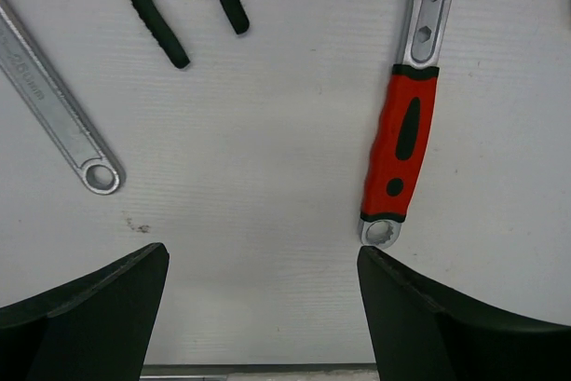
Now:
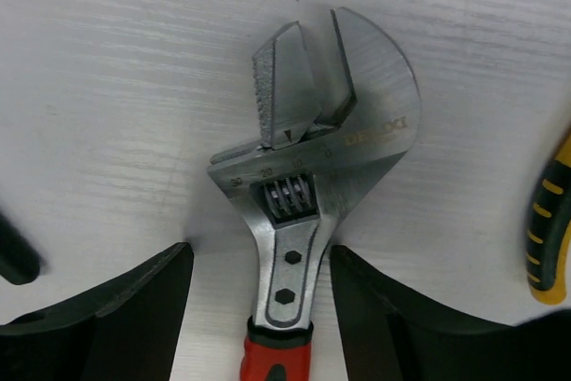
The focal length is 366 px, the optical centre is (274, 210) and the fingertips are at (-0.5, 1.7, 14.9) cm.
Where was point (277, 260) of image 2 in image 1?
out of view
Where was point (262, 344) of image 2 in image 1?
[407, 75]
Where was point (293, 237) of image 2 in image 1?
out of view
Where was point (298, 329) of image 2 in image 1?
[430, 66]
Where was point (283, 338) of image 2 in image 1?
[422, 70]
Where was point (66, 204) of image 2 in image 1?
out of view
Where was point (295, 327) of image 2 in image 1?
[428, 64]
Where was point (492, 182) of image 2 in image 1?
out of view
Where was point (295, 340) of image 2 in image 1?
[430, 70]
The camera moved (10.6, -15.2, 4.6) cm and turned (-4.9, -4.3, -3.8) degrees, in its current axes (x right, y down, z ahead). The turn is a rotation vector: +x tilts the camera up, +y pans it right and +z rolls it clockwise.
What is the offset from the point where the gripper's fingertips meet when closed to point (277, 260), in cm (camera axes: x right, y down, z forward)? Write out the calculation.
Same point in image 1: out of view, so can't triangulate
Depth by eye ≈ 13.8 cm
Right of the camera = (x - centre x) · depth / focal length = (277 - 274) · 13.8 / 366 = 0.1 cm
Down from the camera = (y - centre y) · depth / focal length = (260 - 210) · 13.8 / 366 = 1.9 cm
From the fingertips = (right, down, depth) - fingertips = (0.1, 1.9, 13.8) - (-0.5, 1.7, 14.9) = (0.6, 0.2, -1.1) cm
If I closed now, would that point be between the fingertips? yes
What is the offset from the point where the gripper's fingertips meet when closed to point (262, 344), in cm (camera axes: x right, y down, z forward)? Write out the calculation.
Same point in image 1: (407, 75)
Lens distortion: small
Corrected for the turn = (407, 75) rotated by (4.9, 4.3, 3.8) degrees = (455, 44)
Parallax in y = 44 - 344 = -300 px
Pixels from centre = 44 - 210 = -166 px
Depth = (focal length · move down - pixels from centre · move ahead) / parallax = (366 · (-15.2) - (-166) · 4.6) / (-300) = (-5563.2 - (-763.6)) / (-300) = -4799.6 / (-300) = 16.0 cm
Right of the camera = (x - centre x) · depth / focal length = (262 - 274) · 16.0 / 366 = -0.5 cm
Down from the camera = (y - centre y) · depth / focal length = (344 - 210) · 16.0 / 366 = 5.9 cm
From the fingertips = (right, down, depth) - fingertips = (-0.5, 5.9, 16.0) - (-0.5, 1.7, 14.9) = (0.0, 4.2, 1.1) cm
If I closed now, would that point be between the fingertips? no
